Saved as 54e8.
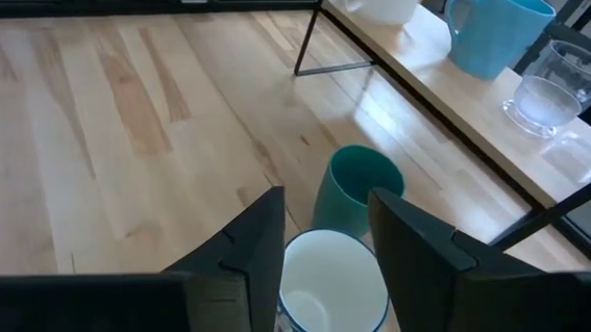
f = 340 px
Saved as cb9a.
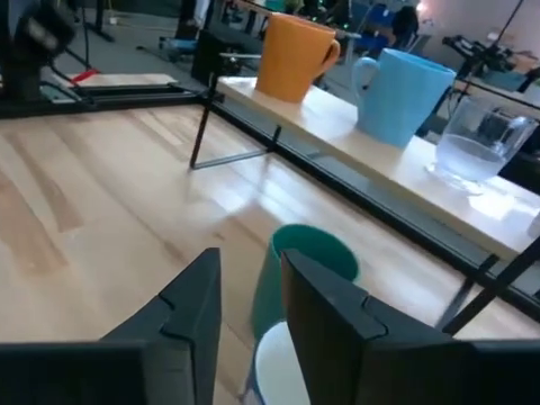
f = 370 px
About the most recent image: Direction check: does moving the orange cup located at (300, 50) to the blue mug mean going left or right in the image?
Right.

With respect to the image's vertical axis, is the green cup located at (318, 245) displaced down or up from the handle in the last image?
Down.

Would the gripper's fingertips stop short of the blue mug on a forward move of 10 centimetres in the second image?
Yep.

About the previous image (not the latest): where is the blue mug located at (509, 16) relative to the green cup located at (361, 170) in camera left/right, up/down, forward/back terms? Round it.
Right: 17 centimetres, up: 17 centimetres and forward: 1 centimetre.

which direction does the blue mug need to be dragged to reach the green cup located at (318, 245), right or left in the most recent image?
Left.

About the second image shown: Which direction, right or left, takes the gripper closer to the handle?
Right.

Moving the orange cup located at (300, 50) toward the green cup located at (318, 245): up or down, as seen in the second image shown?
Down.

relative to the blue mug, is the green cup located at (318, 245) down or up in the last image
Down.

